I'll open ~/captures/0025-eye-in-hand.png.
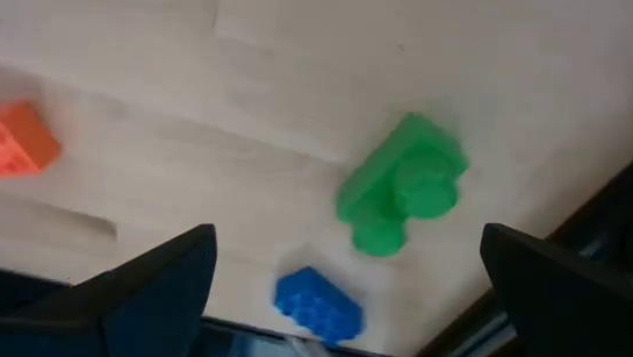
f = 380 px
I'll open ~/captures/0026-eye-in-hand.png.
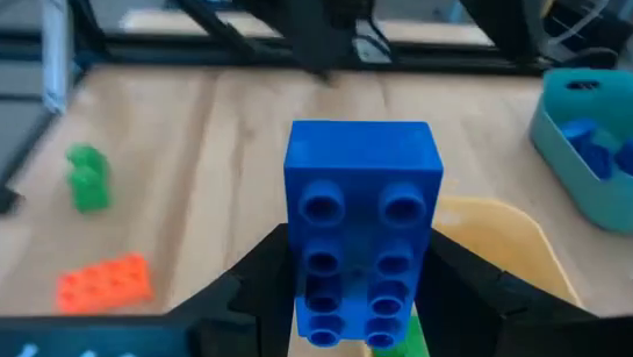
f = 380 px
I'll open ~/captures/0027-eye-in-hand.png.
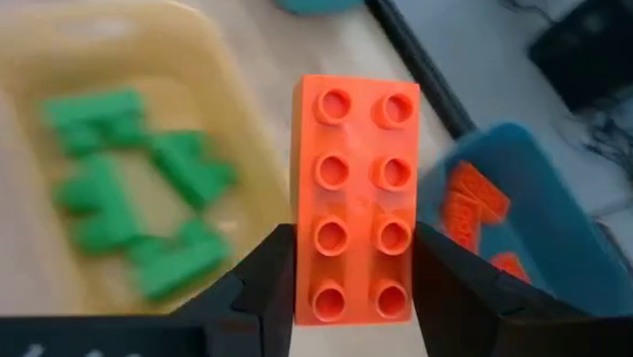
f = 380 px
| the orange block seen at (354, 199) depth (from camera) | 3.8 inches |
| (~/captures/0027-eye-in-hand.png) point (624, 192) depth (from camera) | 80.5 inches |
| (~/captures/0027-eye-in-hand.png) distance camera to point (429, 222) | 12.4 inches |
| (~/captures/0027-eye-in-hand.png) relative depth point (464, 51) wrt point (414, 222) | 73.5 inches |
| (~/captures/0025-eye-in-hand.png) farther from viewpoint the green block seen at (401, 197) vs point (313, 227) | point (313, 227) |
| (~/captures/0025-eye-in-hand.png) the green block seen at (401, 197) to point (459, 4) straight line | 3.0 inches |
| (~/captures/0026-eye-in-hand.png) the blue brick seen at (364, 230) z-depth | 3.5 inches |
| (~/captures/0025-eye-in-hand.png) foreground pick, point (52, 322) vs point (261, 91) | point (52, 322) |
